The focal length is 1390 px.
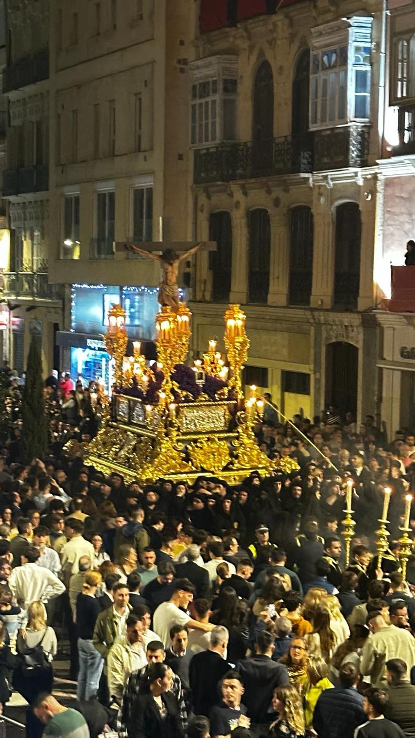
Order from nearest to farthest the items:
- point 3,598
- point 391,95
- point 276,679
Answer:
point 276,679
point 3,598
point 391,95

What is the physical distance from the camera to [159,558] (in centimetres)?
1346

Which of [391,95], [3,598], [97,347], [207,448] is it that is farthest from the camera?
[97,347]

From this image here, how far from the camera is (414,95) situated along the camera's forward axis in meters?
26.7

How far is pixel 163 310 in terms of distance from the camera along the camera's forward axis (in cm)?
2204

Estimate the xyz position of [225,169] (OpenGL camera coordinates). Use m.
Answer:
(0.45, 4.87, -33.96)

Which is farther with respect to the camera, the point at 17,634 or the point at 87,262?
the point at 87,262

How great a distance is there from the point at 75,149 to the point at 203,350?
1035 centimetres

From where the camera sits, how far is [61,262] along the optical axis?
43.2 metres

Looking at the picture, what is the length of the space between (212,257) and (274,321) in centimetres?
404

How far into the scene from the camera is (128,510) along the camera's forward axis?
16.5 meters

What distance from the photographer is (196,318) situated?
35.8 metres

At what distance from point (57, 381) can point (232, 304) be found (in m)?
12.8

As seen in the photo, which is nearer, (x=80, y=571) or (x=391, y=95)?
(x=80, y=571)

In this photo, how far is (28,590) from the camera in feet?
41.8

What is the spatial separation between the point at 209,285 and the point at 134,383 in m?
13.0

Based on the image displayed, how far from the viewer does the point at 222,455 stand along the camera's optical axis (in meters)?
21.9

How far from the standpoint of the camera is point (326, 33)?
28970mm

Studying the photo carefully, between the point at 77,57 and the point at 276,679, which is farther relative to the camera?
the point at 77,57

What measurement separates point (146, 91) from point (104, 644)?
2771 centimetres

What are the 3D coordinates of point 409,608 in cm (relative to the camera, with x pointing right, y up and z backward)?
(169, -201, -1167)

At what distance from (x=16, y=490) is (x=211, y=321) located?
58.8 feet

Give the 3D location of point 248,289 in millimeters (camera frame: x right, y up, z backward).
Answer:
(986, 1900, -33371)
